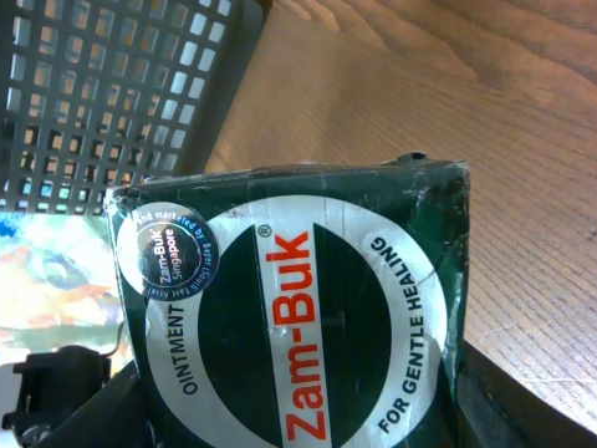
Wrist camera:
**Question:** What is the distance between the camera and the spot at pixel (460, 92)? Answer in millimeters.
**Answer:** About 218 millimeters.

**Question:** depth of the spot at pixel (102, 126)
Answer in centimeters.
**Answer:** About 47.4 centimeters.

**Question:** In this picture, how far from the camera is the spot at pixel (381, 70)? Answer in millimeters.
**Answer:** About 277 millimeters.

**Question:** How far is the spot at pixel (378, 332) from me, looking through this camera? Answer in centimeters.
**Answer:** About 7.2 centimeters.

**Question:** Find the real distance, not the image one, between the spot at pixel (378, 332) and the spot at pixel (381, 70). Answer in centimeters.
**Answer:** About 24.3 centimeters.

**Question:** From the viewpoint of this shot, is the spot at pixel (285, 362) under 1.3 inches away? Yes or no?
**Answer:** No.

